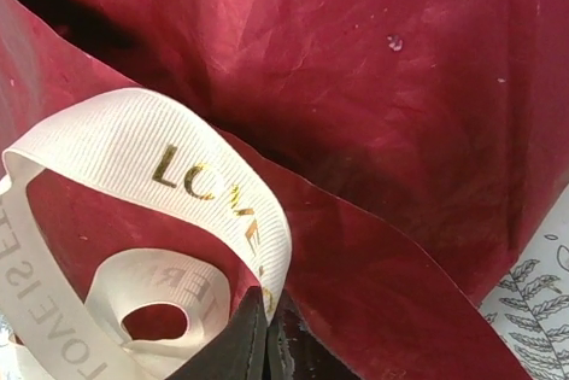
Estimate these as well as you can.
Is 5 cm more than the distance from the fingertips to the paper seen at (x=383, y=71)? Nope.
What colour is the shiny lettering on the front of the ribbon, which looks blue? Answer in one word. Gold
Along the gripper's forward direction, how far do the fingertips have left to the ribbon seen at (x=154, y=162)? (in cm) 1.0 cm.
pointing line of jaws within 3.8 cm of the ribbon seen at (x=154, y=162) Nope.
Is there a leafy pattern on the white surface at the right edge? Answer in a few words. Yes, a leafy pattern
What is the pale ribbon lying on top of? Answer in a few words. Dark red sheet material
